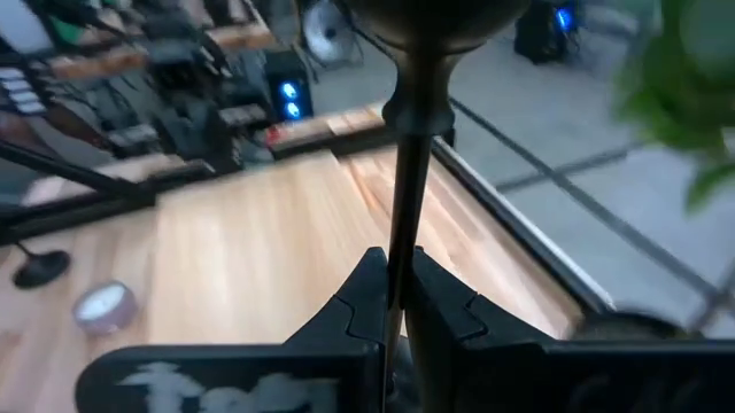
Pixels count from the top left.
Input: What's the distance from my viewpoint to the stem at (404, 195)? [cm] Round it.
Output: 8cm
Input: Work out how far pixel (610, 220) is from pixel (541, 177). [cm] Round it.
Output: 41cm
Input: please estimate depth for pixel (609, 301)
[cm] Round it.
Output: 41cm
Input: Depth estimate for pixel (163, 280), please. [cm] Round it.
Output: 31cm
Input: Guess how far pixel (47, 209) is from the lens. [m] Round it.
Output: 0.61m
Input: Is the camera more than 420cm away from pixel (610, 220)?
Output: nope
